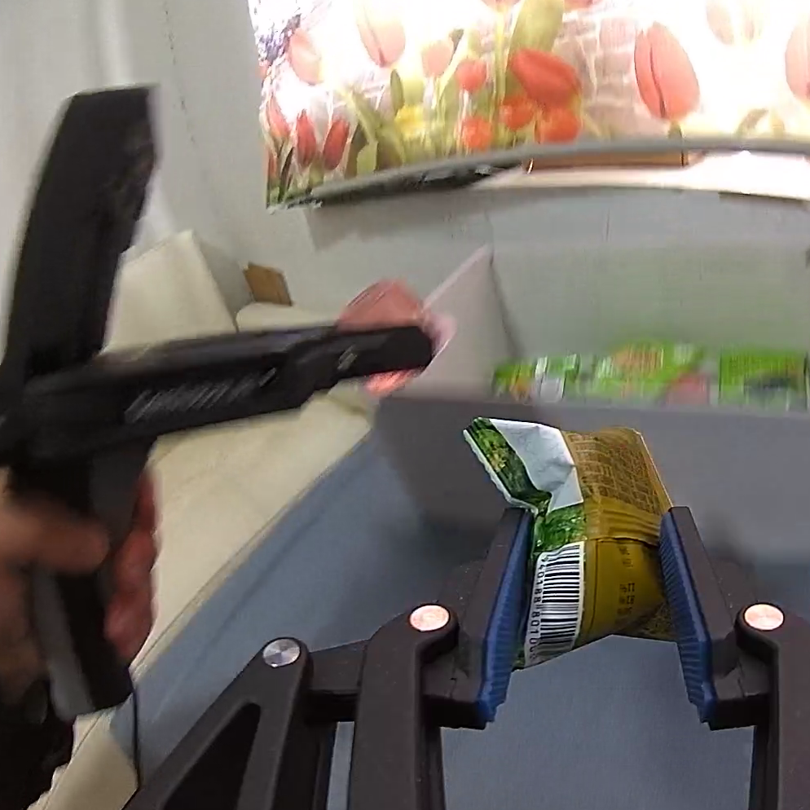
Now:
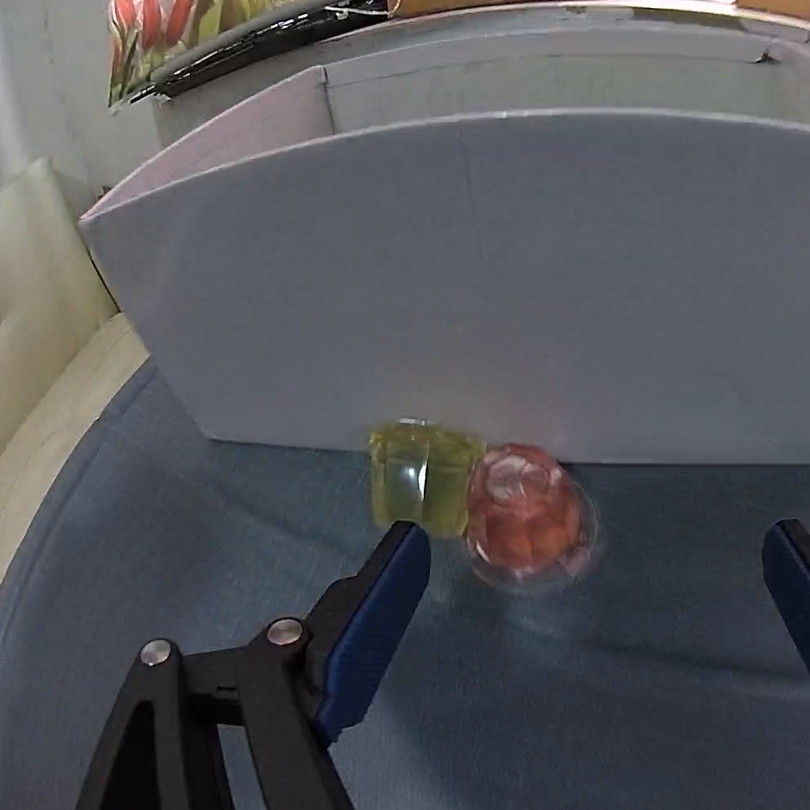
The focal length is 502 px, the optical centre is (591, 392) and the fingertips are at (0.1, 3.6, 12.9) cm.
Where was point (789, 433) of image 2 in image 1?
[783, 542]
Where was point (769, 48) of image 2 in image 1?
out of view
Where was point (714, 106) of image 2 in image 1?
[770, 305]
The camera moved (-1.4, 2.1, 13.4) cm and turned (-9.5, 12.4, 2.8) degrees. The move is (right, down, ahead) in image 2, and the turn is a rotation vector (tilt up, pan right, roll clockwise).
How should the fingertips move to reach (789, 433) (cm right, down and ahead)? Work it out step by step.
In image 1: (783, 542)
Lens distortion: too large to triangulate
Depth by eye ~ 15.9 cm
Right of the camera ~ 6.6 cm
Down from the camera ~ 1.4 cm
Offset = (right, down, depth) - fingertips = (6.6, 1.4, 15.9) - (0.1, 3.6, 12.9) = (6.5, -2.2, 3.0) cm
Between the fingers? no
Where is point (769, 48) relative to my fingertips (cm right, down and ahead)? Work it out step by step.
In image 1: out of view, so can't triangulate
Depth by eye ~ 22.2 cm
Right of the camera ~ 10.1 cm
Down from the camera ~ -19.5 cm
Offset = (right, down, depth) - fingertips = (10.1, -19.5, 22.2) - (0.1, 3.6, 12.9) = (10.0, -23.1, 9.3) cm
Between the fingers? no
